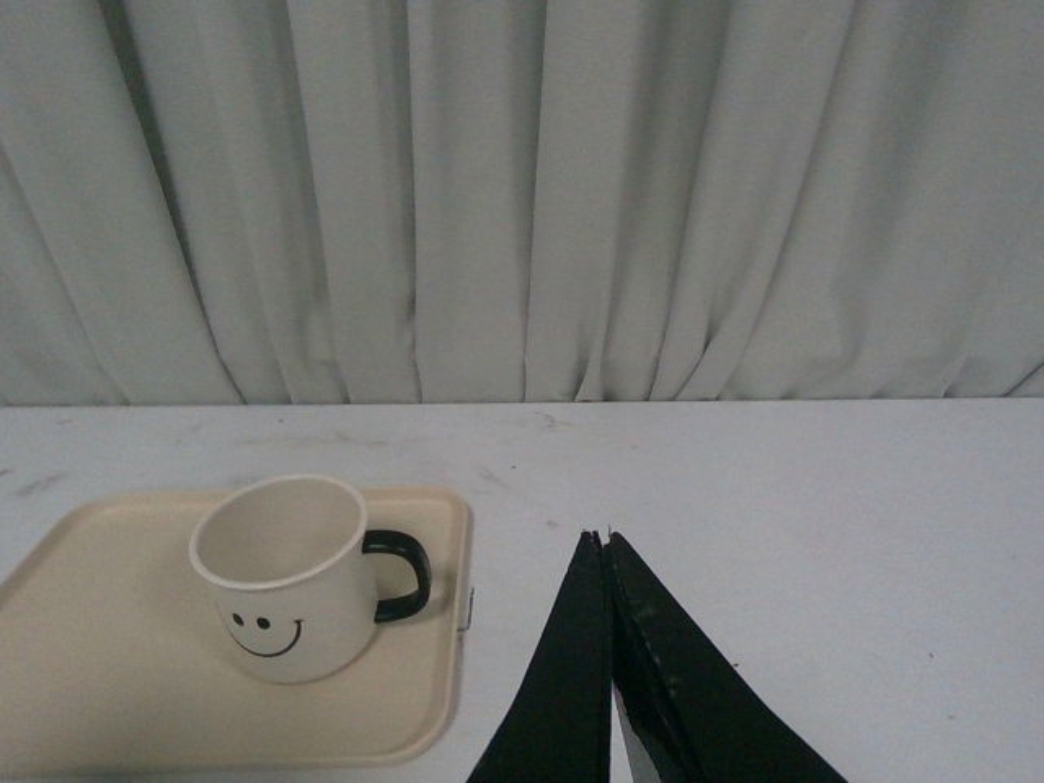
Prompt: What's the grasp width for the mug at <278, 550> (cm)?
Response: 9.7 cm.

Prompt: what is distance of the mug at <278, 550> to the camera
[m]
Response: 0.411 m.

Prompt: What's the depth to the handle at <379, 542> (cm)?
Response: 35.9 cm.

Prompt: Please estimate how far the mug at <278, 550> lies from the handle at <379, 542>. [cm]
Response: 9.4 cm.

